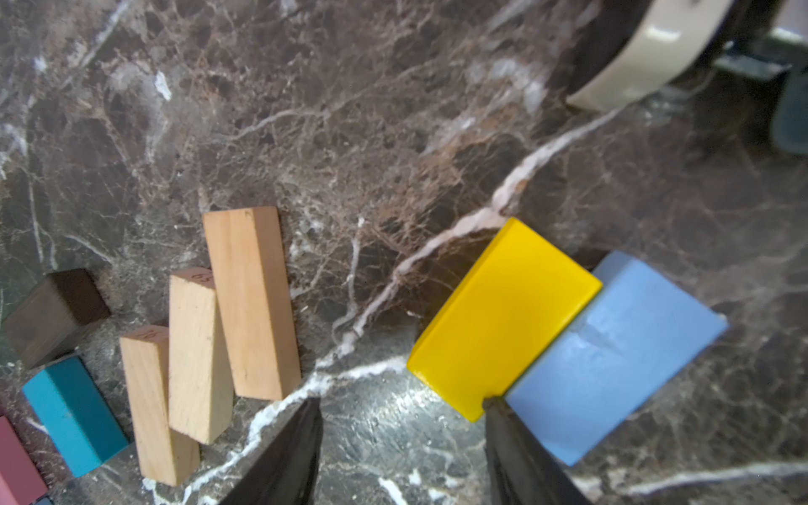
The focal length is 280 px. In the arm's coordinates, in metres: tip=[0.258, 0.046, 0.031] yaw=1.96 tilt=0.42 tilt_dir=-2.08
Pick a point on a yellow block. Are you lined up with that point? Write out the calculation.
Yellow block: pixel (503, 319)
Spot straight below the gripper: (417, 378)
Offset right in the image ~ 0.029 m
Offset up in the image ~ 0.032 m
Image right, in the arm's axes = (cos(yaw), sin(yaw)) = (cos(1.96), sin(1.96)) = (-0.379, 0.925)
Image up, in the arm's axes = (-sin(yaw), cos(yaw)) = (-0.925, -0.379)
Move = offset right * image right + offset up * image up = 0.029 * (-0.379, 0.925) + 0.032 * (-0.925, -0.379) = (-0.041, 0.015) m
Target = tip + move = (0.258, 0.046) + (-0.041, 0.015) = (0.217, 0.061) m
Distance to move = sqrt((-0.041)**2 + 0.015**2) = 0.044 m
Lined up (within 0.02 m)? 0.044 >= 0.02, so no
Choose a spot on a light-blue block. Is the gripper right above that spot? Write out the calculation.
Light-blue block: pixel (612, 358)
Spot straight below the gripper: (417, 378)
Offset right in the image ~ 0.060 m
Offset up in the image ~ 0.024 m
Image right, in the arm's axes = (cos(yaw), sin(yaw)) = (cos(1.96), sin(1.96)) = (-0.379, 0.925)
Image up, in the arm's axes = (-sin(yaw), cos(yaw)) = (-0.925, -0.379)
Move = offset right * image right + offset up * image up = 0.060 * (-0.379, 0.925) + 0.024 * (-0.925, -0.379) = (-0.045, 0.046) m
Target = tip + move = (0.258, 0.046) + (-0.045, 0.046) = (0.213, 0.092) m
Distance to move = sqrt((-0.045)**2 + 0.046**2) = 0.064 m
Lined up (within 0.02 m)? 0.064 >= 0.02, so no
